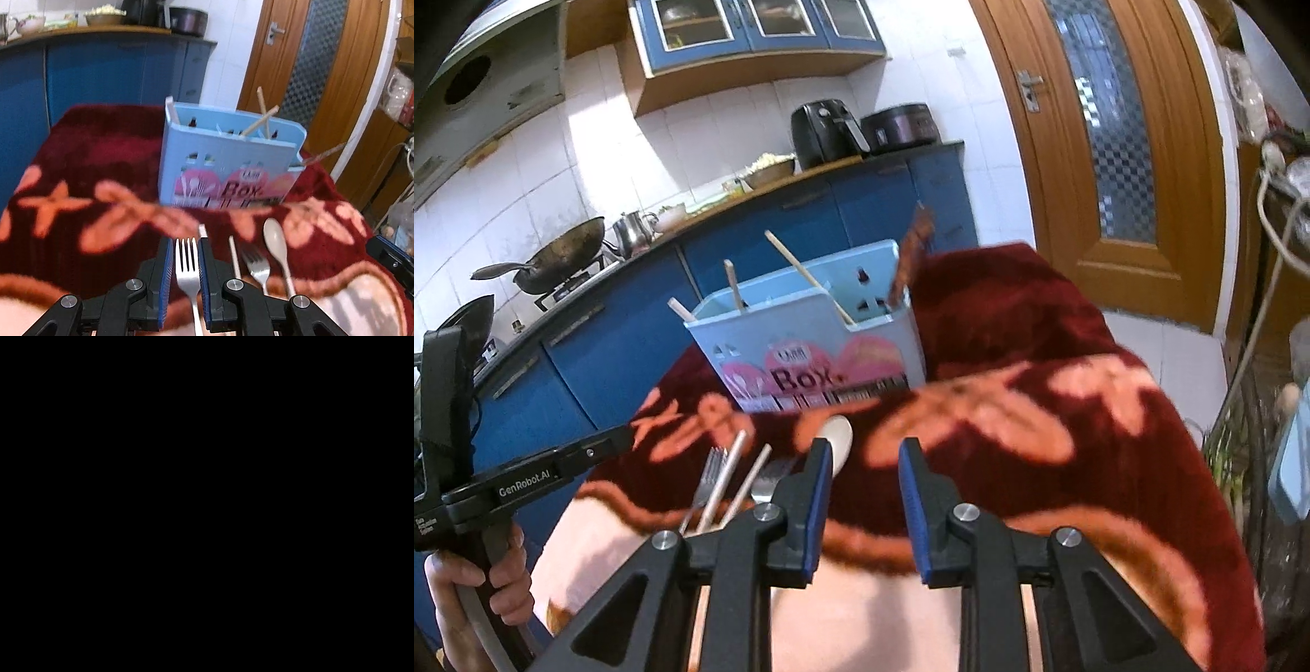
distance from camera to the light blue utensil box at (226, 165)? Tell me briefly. Maybe 230 mm.
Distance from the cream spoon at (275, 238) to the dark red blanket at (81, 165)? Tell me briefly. Around 283 mm, point to point.
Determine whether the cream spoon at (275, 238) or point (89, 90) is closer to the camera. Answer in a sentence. The nearer one is the cream spoon at (275, 238).
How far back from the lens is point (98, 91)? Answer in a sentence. That's 647 mm.
